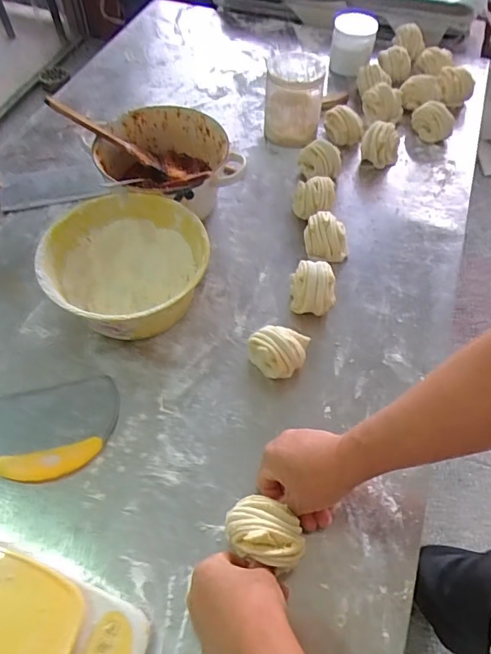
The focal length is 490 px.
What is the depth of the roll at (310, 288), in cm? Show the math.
Endpoints: (317, 260), (317, 316)
True size ≈ 7.5 cm
Size in the image = 316 - 260 = 56 px
Distance = focal length * true size / size in the image = 490 * 7.5 / 56 = 65.6 cm
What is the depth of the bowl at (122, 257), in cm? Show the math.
Endpoints: (33, 265), (208, 265)
True size ≈ 22.8 cm
Size in the image = 208 - 33 = 175 px
Distance = focal length * true size / size in the image = 490 * 22.8 / 175 = 63.8 cm
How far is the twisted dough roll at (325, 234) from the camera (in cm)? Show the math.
Endpoints: (328, 211), (328, 262)
True size ≈ 7.3 cm
Size in the image = 262 - 211 = 51 px
Distance = focal length * true size / size in the image = 490 * 7.3 / 51 = 70.1 cm
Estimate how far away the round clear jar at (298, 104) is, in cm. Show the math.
Endpoints: (296, 50), (293, 147)
True size ≈ 16.9 cm
Size in the image = sqrt((296 - 293)^2 + (147 - 50)^2) = 97 px
Distance = focal length * true size / size in the image = 490 * 16.9 / 97 = 85.4 cm
